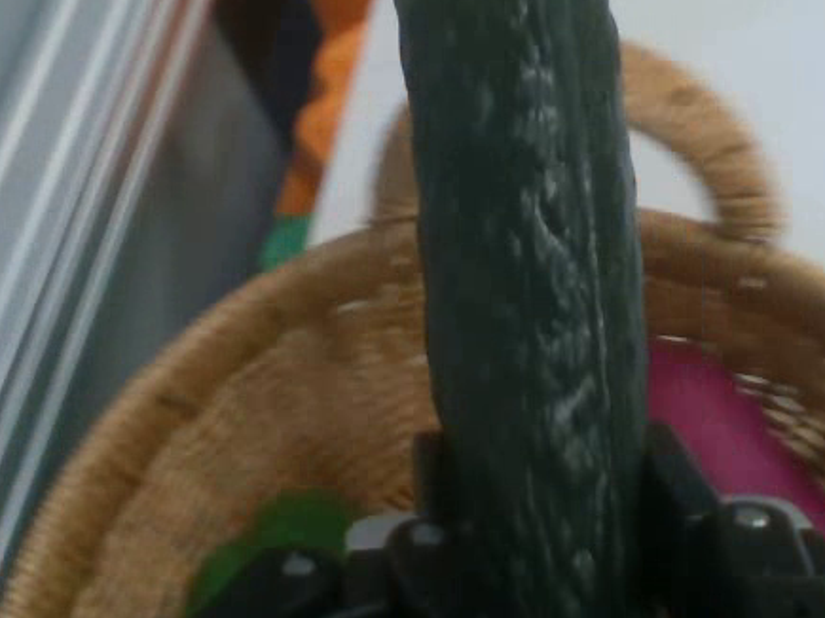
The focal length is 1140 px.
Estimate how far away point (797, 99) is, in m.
0.40
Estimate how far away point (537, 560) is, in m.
0.15
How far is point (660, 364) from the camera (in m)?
0.31
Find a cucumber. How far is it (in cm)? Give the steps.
Position in the image: (530, 245)
Endpoints: (423, 267), (638, 246)
Size in pixels = √((638 − 423)² + (267 − 246)²) = 216 px
Real size ≈ 3.0 cm
Depth = focal length × real size ÷ size in pixels = 1140 × 3.0 ÷ 216 = 15.8 cm
